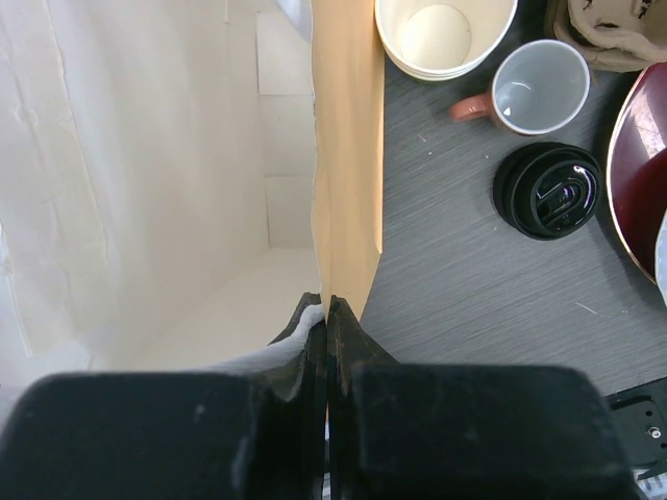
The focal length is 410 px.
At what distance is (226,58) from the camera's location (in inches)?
12.72

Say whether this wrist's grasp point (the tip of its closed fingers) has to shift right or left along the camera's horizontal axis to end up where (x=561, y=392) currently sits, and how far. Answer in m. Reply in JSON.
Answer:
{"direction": "right", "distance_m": 0.022}

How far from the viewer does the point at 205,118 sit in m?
0.31

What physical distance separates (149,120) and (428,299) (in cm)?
32.2

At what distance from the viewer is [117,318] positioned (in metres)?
0.25

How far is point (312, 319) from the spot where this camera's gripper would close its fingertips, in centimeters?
3.5

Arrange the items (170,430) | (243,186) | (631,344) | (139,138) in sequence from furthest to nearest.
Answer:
(631,344)
(243,186)
(139,138)
(170,430)

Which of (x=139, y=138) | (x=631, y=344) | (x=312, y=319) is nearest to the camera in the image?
(x=312, y=319)

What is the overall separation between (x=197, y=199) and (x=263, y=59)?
0.488ft

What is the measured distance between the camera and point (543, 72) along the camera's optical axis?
331mm

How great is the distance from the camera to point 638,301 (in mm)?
409

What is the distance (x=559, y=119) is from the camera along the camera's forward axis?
0.32 m

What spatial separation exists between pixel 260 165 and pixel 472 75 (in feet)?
0.73

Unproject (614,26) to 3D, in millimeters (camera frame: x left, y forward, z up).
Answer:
(-232, 336, 187)

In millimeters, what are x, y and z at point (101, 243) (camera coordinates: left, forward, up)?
(138, 241, 5)

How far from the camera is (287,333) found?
10.4 cm

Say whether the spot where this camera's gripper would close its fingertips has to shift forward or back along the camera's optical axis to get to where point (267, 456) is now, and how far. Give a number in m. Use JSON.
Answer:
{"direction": "back", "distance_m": 0.109}

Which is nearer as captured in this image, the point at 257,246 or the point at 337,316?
the point at 337,316

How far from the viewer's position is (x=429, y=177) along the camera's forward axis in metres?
0.42

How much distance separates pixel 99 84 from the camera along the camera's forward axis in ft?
0.76

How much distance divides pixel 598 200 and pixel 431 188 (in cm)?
15.0

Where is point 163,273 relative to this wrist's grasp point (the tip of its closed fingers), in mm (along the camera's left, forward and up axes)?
(111, 124, 4)

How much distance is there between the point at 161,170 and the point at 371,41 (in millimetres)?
163

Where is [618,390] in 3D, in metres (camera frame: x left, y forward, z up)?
(-0.302, 0.430, -0.146)

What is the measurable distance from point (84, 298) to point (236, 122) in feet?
0.60

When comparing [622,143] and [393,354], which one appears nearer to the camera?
[622,143]
